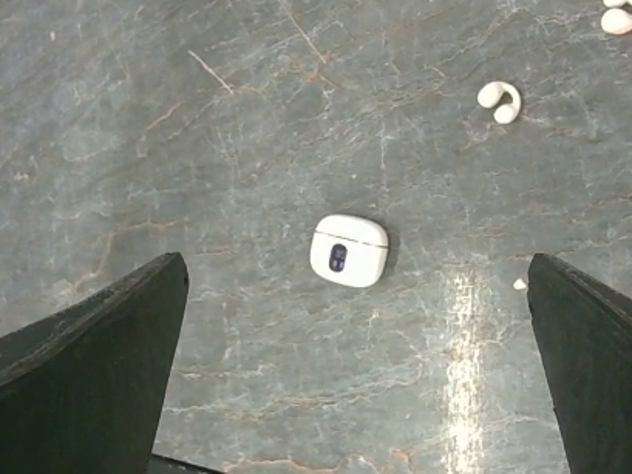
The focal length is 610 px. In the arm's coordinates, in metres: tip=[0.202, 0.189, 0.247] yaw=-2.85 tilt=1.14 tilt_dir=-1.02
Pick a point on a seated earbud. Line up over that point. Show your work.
Seated earbud: at (618, 22)
Where the gripper would land: (554, 292)
Gap right in the image: about 0.049 m
Gap up in the image: about 0.154 m
Image right, in the arm's axes = (cos(yaw), sin(yaw)) = (cos(-2.85), sin(-2.85)) = (-0.958, -0.287)
Image up, in the arm's axes = (-sin(yaw), cos(yaw)) = (0.287, -0.958)
Move = gap right * image right + gap up * image up = 0.049 * (-0.958, -0.287) + 0.154 * (0.287, -0.958) = (-0.003, -0.162) m
Goal = tip + move = (0.202, 0.189) + (-0.003, -0.162) = (0.199, 0.027) m
Distance to move = sqrt((-0.003)^2 + (-0.162)^2) = 0.162 m
Lined up before the move (within 0.02 m)? 0.162 >= 0.02, so no
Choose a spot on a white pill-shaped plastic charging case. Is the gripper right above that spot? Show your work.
White pill-shaped plastic charging case: at (351, 246)
Where the gripper would land: (554, 292)
Gap right in the image: about -0.122 m
Gap up in the image: about 0.031 m
Image right, in the arm's axes = (cos(yaw), sin(yaw)) = (cos(-2.85), sin(-2.85)) = (-0.958, -0.287)
Image up, in the arm's axes = (-sin(yaw), cos(yaw)) = (0.287, -0.958)
Move = gap right * image right + gap up * image up = -0.122 * (-0.958, -0.287) + 0.031 * (0.287, -0.958) = (0.126, 0.005) m
Goal = tip + move = (0.202, 0.189) + (0.126, 0.005) = (0.328, 0.194) m
Distance to move = sqrt(0.126^2 + 0.005^2) = 0.126 m
Lined up (within 0.02 m)? 0.126 >= 0.02, so no
